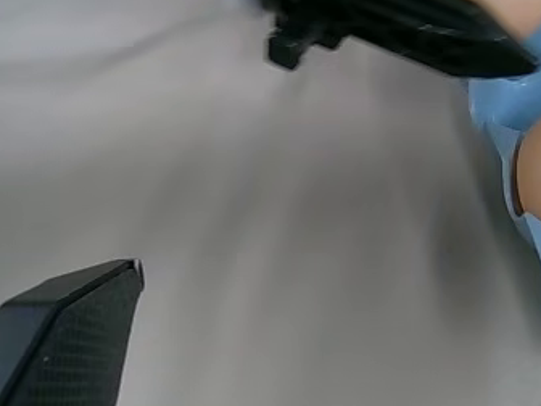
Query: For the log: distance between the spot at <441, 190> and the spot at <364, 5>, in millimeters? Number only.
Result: 89
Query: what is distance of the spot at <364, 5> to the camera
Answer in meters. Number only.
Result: 0.196
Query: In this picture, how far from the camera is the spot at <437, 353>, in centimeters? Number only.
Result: 20.3
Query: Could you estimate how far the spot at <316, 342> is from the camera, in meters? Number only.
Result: 0.208
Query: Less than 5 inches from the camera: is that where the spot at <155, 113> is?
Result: No
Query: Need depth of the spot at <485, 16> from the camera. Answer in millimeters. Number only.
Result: 188
